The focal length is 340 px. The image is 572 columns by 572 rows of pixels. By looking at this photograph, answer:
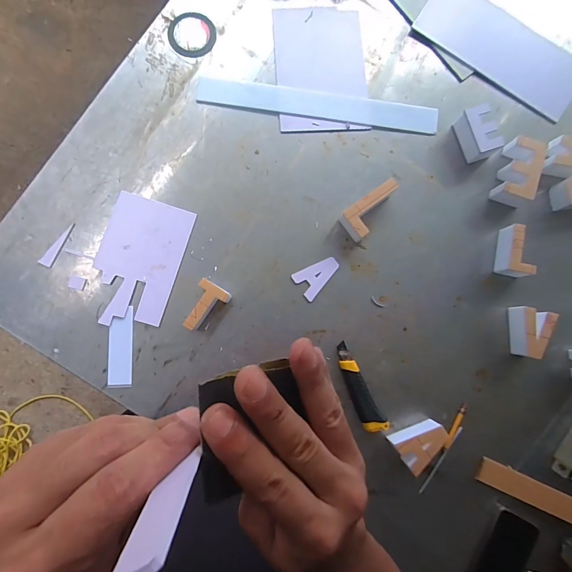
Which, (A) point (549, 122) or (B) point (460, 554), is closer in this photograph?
(B) point (460, 554)

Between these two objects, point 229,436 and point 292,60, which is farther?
point 292,60

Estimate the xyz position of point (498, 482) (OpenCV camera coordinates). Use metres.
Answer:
(0.366, 0.339, 0.592)

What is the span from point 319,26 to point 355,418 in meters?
0.739

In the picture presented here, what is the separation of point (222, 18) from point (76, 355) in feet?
2.257

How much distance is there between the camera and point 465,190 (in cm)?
66.5

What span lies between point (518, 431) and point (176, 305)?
25.44 inches

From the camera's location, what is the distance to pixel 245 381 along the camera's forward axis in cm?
15.1

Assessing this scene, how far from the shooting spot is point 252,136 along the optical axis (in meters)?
0.643

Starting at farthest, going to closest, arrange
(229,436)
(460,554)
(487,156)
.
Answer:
(487,156)
(460,554)
(229,436)

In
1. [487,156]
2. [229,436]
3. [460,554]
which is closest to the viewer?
[229,436]

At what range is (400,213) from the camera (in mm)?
641

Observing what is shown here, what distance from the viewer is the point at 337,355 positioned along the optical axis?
0.600 meters

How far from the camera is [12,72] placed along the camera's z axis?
1.399m

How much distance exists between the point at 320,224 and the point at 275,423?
51.0 centimetres

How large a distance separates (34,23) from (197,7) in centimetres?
136.5

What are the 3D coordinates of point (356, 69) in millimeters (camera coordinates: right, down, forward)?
(139, -423, 671)

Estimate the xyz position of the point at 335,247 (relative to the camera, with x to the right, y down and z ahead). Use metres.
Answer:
(0.091, -0.070, 0.630)

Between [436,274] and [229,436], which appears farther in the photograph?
[436,274]

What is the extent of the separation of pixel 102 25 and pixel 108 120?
51.60 inches

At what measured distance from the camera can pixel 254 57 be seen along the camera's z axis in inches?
26.12

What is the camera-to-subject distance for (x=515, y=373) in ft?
2.055

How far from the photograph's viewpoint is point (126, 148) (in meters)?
0.627
